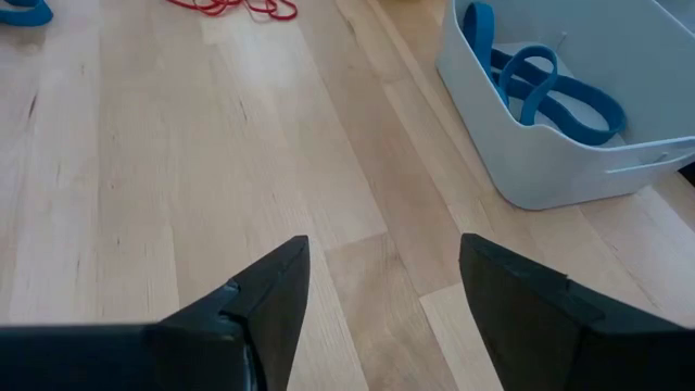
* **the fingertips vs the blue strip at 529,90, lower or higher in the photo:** lower
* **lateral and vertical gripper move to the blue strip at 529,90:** right by 15 cm, then up by 3 cm
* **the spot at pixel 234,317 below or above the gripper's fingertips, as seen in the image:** below
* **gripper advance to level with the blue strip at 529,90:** 22 cm
